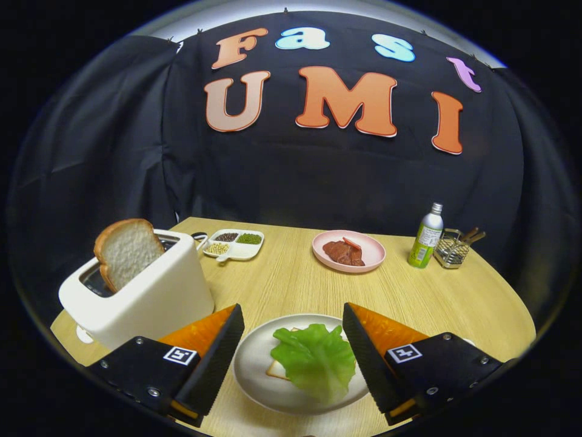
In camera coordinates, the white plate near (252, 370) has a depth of 17.9 cm.
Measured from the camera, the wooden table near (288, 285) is 40.1 cm away.
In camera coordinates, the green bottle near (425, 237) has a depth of 42.7 cm.
